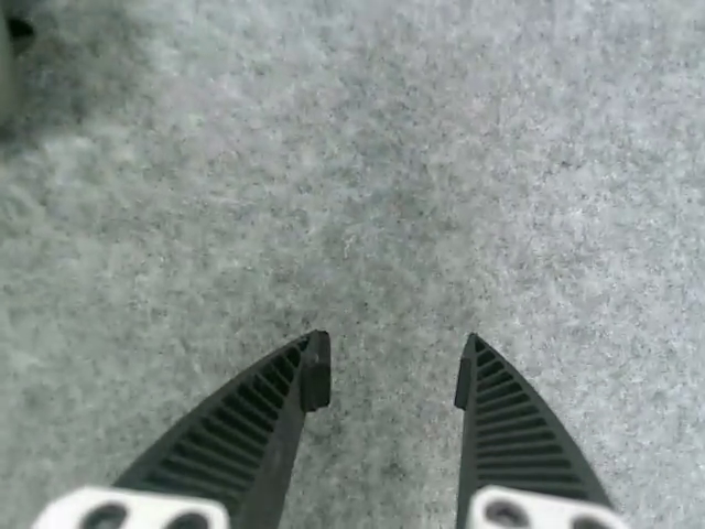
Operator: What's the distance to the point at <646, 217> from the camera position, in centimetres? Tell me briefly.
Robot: Roughly 19.3 centimetres.
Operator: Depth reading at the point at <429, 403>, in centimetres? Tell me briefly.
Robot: Close to 15.5 centimetres.
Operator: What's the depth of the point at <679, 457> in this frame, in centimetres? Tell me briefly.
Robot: Depth: 18.3 centimetres.
